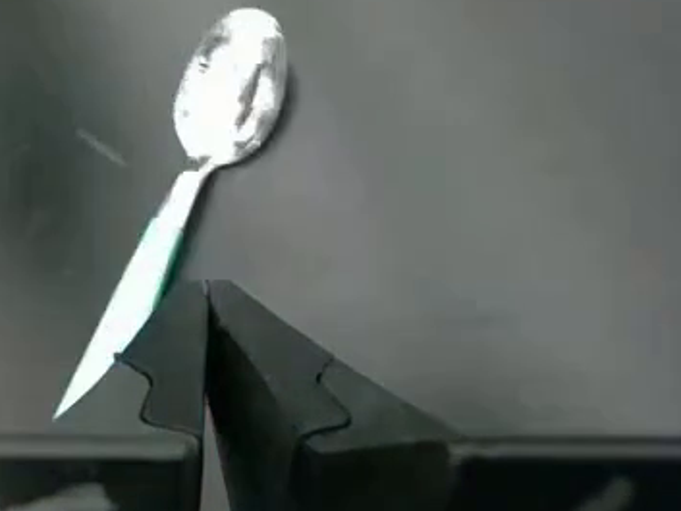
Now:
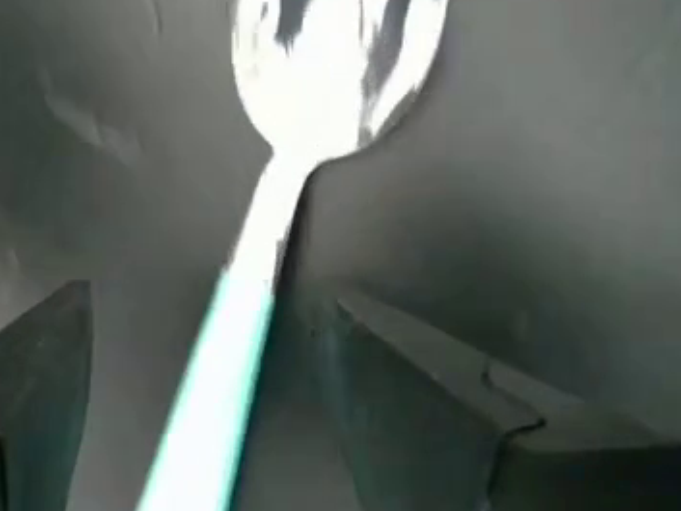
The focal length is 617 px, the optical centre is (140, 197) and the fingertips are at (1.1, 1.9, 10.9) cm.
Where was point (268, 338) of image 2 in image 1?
[173, 261]
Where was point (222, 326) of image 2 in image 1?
[148, 247]
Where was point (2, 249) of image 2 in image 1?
[30, 212]
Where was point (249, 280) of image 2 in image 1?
[168, 227]
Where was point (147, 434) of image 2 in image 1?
[95, 311]
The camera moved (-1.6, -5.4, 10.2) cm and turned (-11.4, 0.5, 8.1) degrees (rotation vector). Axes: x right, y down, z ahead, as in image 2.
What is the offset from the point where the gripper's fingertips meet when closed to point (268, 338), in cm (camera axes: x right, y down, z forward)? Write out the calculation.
Match in image 1: (173, 261)
Lens distortion: small
Without the rotation = (173, 261) rotated by (11.4, -0.5, -8.1) degrees = (168, 133)
Disparity in y = 133 - 338 = -205 px
Pixels from centre = 133 - 197 = -64 px
Depth = (focal length × move down - pixels from centre × move ahead) / disparity = (617 × (-5.4) - (-64) × 10.2) / (-205) = (-3331.8 - (-652.8)) / (-205) = -2679 / (-205) = 13.1 cm
Right of the camera = (x - centre x) × depth / focal length = (268 - 140) × 13.1 / 617 = 2.7 cm
Down from the camera = (y - centre y) × depth / focal length = (338 - 197) × 13.1 / 617 = 3.0 cm
Offset = (right, down, depth) - fingertips = (2.7, 3.0, 13.1) - (1.1, 1.9, 10.9) = (1.6, 1.1, 2.2) cm
Would closing now pinch that exact spot? no
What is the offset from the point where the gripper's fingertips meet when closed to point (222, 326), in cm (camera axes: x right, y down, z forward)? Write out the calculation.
Match in image 1: (148, 247)
Lens distortion: small
Without the rotation = (148, 247) rotated by (11.4, -0.5, -8.1) degrees = (141, 123)
Disparity in y = 123 - 326 = -203 px
Pixels from centre = 123 - 197 = -74 px
Depth = (focal length × move down - pixels from centre × move ahead) / disparity = (617 × (-5.4) - (-74) × 10.2) / (-203) = (-3331.8 - (-754.8)) / (-203) = -2577 / (-203) = 12.7 cm
Right of the camera = (x - centre x) × depth / focal length = (222 - 140) × 12.7 / 617 = 1.7 cm
Down from the camera = (y - centre y) × depth / focal length = (326 - 197) × 12.7 / 617 = 2.7 cm
Offset = (right, down, depth) - fingertips = (1.7, 2.7, 12.7) - (1.1, 1.9, 10.9) = (0.6, 0.8, 1.8) cm
Would closing now pinch that exact spot? maybe
